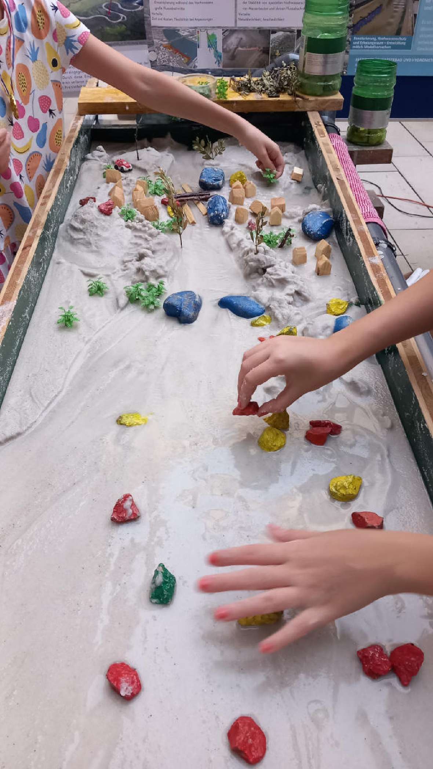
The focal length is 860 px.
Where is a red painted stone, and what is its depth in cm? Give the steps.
Pixel: (247, 740)
Edge pixels: (237, 718), (258, 763)
Span in pixels = √((258 − 237)² + (763 − 718)²) = 50 px
Physical span ≈ 4.4 cm
Distance = focal length × physical span ÷ span in pixels = 860 × 4.4 ÷ 50 = 75.7 cm
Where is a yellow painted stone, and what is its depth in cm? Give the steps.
Pixel: (260, 620)
Edge pixels: (237, 623), (282, 614)
Span in pixels = √((282 − 237)² + (623 − 614)²) = 46 px
Physical span ≈ 4.4 cm
Distance = focal length × physical span ÷ span in pixels = 860 × 4.4 ÷ 46 = 82.3 cm
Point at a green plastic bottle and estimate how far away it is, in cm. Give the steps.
Pixel: (371, 101)
Edge pixels: (364, 144), (379, 58)
Span in pixels = √((379 − 364)² + (144 − 58)²) = 87 px
Physical span ≈ 17.3 cm
Distance = focal length × physical span ÷ span in pixels = 860 × 17.3 ÷ 87 = 171.0 cm
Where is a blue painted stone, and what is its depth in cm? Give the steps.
Pixel: (242, 306)
Edge pixels: (219, 300), (264, 311)
Span in pixels = √((264 − 219)² + (311 − 300)²) = 46 px
Physical span ≈ 6.3 cm
Distance = focal length × physical span ÷ span in pixels = 860 × 6.3 ÷ 46 = 117.8 cm
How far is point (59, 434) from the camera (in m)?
1.023
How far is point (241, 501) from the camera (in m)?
0.944
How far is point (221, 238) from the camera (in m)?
1.368
